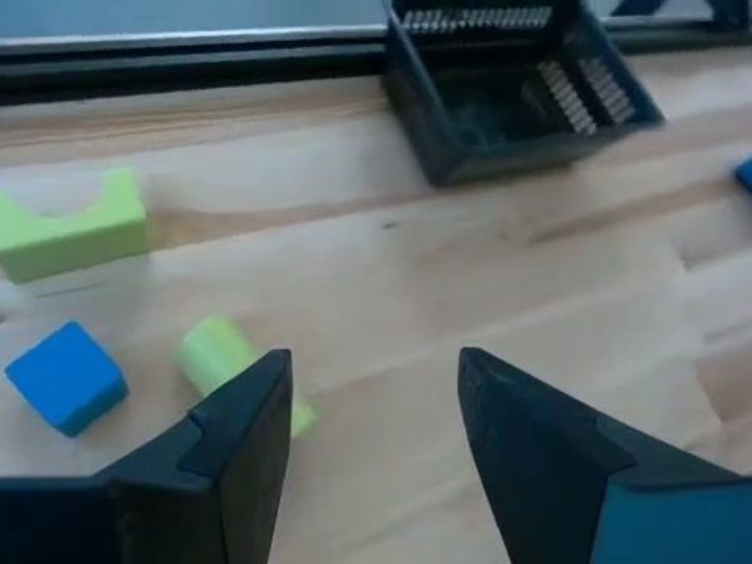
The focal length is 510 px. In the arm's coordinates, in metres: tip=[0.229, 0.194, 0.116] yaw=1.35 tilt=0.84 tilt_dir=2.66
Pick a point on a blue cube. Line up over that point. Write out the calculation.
Blue cube: at (66, 376)
Spot straight below the gripper: (277, 455)
Gap right in the image ≈ -0.086 m
Gap up in the image ≈ 0.021 m
Image right, in the arm's axes = (cos(yaw), sin(yaw)) = (cos(1.35), sin(1.35)) = (0.219, 0.976)
Image up, in the arm's axes = (-sin(yaw), cos(yaw)) = (-0.976, 0.219)
Move = gap right × image right + gap up × image up = -0.086 × (0.219, 0.976) + 0.021 × (-0.976, 0.219) = (-0.039, -0.079) m
Target = tip + move = (0.229, 0.194) + (-0.039, -0.079) = (0.190, 0.115) m
Distance to move = √((-0.039)² + (-0.079)²) = 0.088 m
Already lined up (within 0.02 m)? 0.088 ≥ 0.02, so no
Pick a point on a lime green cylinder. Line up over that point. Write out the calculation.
Lime green cylinder: at (223, 359)
Spot straight below the gripper: (277, 455)
Gap right in the image ≈ -0.029 m
Gap up in the image ≈ 0.032 m
Image right, in the arm's axes = (cos(yaw), sin(yaw)) = (cos(1.35), sin(1.35)) = (0.219, 0.976)
Image up, in the arm's axes = (-sin(yaw), cos(yaw)) = (-0.976, 0.219)
Move = gap right × image right + gap up × image up = -0.029 × (0.219, 0.976) + 0.032 × (-0.976, 0.219) = (-0.038, -0.021) m
Target = tip + move = (0.229, 0.194) + (-0.038, -0.021) = (0.191, 0.173) m
Distance to move = √((-0.038)² + (-0.021)²) = 0.043 m
Already lined up (within 0.02 m)? 0.043 ≥ 0.02, so no
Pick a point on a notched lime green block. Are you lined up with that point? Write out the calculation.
Notched lime green block: at (66, 227)
Spot straight below the gripper: (277, 455)
Gap right in the image ≈ -0.098 m
Gap up in the image ≈ 0.081 m
Image right, in the arm's axes = (cos(yaw), sin(yaw)) = (cos(1.35), sin(1.35)) = (0.219, 0.976)
Image up, in the arm's axes = (-sin(yaw), cos(yaw)) = (-0.976, 0.219)
Move = gap right × image right + gap up × image up = -0.098 × (0.219, 0.976) + 0.081 × (-0.976, 0.219) = (-0.101, -0.078) m
Target = tip + move = (0.229, 0.194) + (-0.101, -0.078) = (0.128, 0.116) m
Distance to move = √((-0.101)² + (-0.078)²) = 0.128 m
Lined up (within 0.02 m)? 0.128 ≥ 0.02, so no
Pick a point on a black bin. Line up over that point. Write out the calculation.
Black bin: at (511, 79)
Spot straight below the gripper: (277, 455)
Gap right in the image ≈ 0.154 m
Gap up in the image ≈ 0.262 m
Image right, in the arm's axes = (cos(yaw), sin(yaw)) = (cos(1.35), sin(1.35)) = (0.219, 0.976)
Image up, in the arm's axes = (-sin(yaw), cos(yaw)) = (-0.976, 0.219)
Move = gap right × image right + gap up × image up = 0.154 × (0.219, 0.976) + 0.262 × (-0.976, 0.219) = (-0.222, 0.208) m
Target = tip + move = (0.229, 0.194) + (-0.222, 0.208) = (0.007, 0.402) m
Distance to move = √((-0.222)² + 0.208²) = 0.304 m
Already lined up (within 0.02 m)? 0.304 ≥ 0.02, so no
